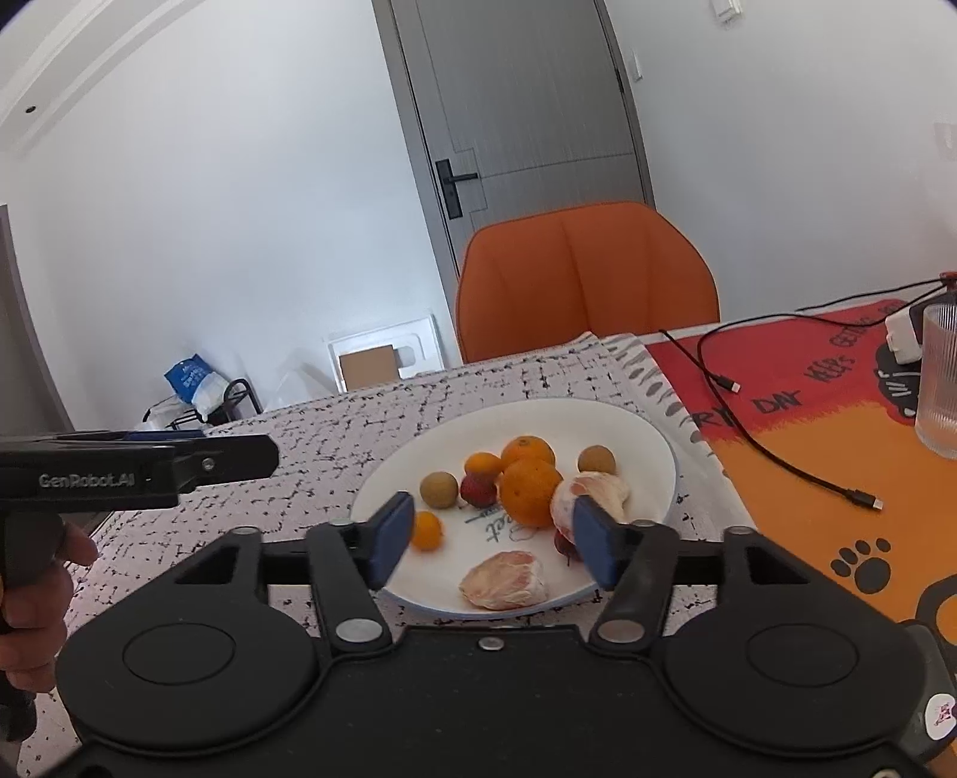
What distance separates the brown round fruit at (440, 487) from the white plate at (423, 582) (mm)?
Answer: About 78 millimeters, straight-line.
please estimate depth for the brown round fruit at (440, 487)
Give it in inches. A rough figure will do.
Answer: I'd say 12 inches.
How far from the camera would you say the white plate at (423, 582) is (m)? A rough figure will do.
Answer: It's 0.24 meters away.
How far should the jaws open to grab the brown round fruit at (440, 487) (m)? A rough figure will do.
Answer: Just about 0.03 meters.
